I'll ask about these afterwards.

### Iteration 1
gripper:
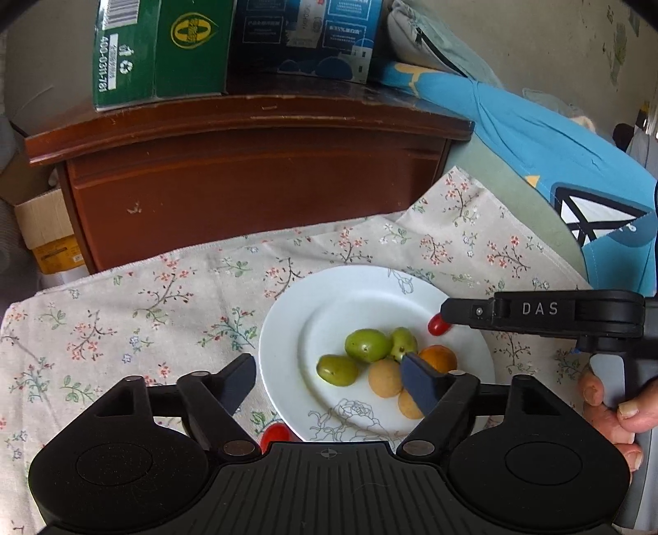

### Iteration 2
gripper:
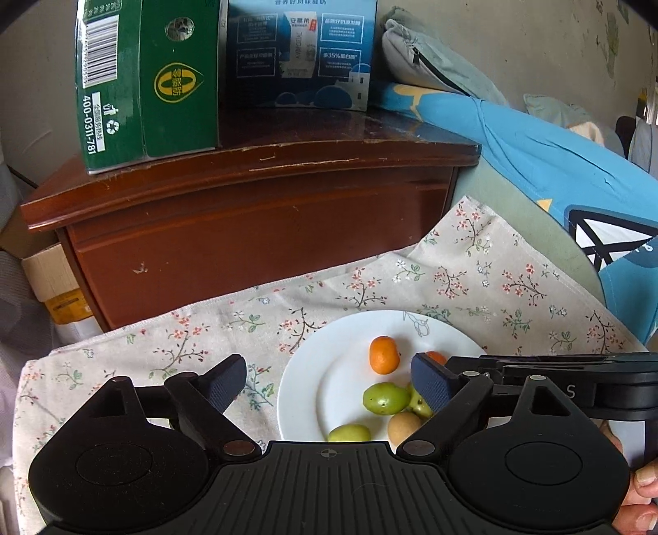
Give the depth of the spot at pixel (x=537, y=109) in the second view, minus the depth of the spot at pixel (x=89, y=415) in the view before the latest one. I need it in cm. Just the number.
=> 61.8
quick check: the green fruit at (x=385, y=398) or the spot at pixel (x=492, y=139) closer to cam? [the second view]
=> green fruit at (x=385, y=398)
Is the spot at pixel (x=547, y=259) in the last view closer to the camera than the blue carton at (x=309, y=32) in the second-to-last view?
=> Yes
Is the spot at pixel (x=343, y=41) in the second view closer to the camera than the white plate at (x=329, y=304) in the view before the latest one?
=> No
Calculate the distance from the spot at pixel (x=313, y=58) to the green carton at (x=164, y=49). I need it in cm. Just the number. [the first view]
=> 32.7
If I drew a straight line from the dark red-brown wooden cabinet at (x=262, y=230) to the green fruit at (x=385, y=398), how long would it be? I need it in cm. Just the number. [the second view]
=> 18.9
